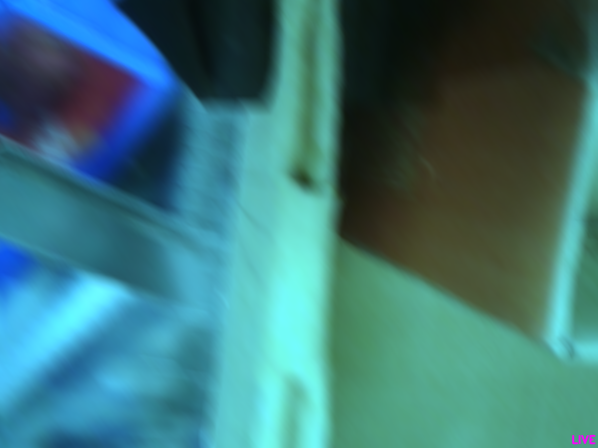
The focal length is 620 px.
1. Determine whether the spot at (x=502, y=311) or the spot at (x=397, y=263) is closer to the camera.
spot at (x=502, y=311)
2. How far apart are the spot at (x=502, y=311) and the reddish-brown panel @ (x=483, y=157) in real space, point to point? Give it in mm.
26
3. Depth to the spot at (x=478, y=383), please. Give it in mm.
293
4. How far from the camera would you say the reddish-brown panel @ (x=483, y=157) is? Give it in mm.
105
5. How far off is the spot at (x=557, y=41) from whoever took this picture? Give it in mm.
91
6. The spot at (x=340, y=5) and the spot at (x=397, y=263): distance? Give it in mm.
69
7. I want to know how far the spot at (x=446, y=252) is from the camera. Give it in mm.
115
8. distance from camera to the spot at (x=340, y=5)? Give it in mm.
82
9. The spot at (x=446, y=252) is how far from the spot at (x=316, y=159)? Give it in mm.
42
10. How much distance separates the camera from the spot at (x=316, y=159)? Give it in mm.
85
